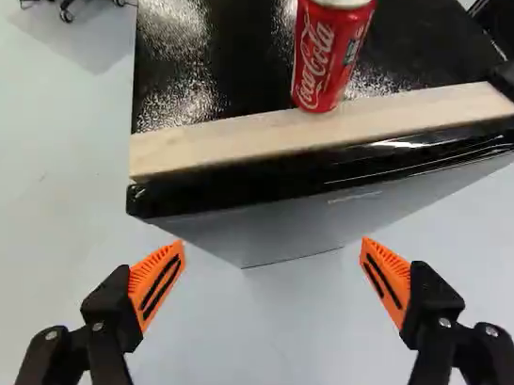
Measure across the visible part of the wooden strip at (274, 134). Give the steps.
Physical span ≈ 42.0 cm
Edges: (129, 158), (505, 96)
Apparent span = √((505 − 129)² + (158 − 96)²) = 381 px
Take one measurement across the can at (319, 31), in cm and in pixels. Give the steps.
Physical span ≈ 5.5 cm
Edges: (295, 24), (362, 44)
Apparent span = √((362 − 295)² + (44 − 24)²) = 70 px
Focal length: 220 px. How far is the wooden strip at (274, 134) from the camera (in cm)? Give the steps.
Depth = focal length × physical span ÷ apparent span = 220 × 42.0 ÷ 381 = 24.3 cm
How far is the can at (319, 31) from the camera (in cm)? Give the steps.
Depth = focal length × physical span ÷ apparent span = 220 × 5.5 ÷ 70 = 17.3 cm
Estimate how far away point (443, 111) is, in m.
0.244
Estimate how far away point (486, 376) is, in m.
0.090
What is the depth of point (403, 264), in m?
0.139
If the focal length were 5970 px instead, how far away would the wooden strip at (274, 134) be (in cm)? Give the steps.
Depth = focal length × physical span ÷ apparent span = 5970 × 42.0 ÷ 381 = 658.1 cm
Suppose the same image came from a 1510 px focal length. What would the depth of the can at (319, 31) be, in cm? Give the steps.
Depth = focal length × physical span ÷ apparent span = 1510 × 5.5 ÷ 70 = 118.6 cm
